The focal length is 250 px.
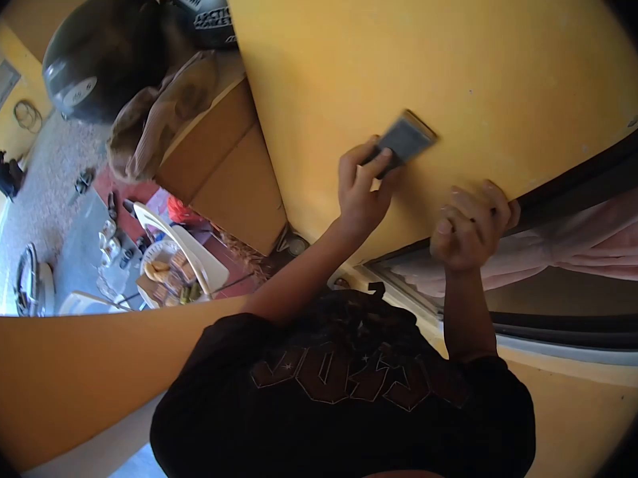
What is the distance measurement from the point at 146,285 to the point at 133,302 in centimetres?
22.6

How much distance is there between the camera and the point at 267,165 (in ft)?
2.024

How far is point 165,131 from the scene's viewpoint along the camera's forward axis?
0.837 ft

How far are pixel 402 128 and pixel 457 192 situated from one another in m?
0.088

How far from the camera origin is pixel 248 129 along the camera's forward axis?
0.447 metres

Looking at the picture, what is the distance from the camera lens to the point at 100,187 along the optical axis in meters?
1.666

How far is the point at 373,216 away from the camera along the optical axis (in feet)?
1.047

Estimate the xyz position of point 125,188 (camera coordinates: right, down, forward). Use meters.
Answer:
(-1.729, -0.442, 1.655)

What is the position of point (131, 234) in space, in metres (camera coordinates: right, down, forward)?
(-1.692, -0.033, 1.746)

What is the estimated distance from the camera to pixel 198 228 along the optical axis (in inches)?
53.77

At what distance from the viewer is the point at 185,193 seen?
38.0 centimetres

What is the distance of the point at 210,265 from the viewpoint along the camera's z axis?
39.11 inches

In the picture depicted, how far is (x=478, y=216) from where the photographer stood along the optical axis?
220 mm

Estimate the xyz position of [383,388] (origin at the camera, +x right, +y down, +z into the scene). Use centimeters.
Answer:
(6.7, 15.2, 21.0)
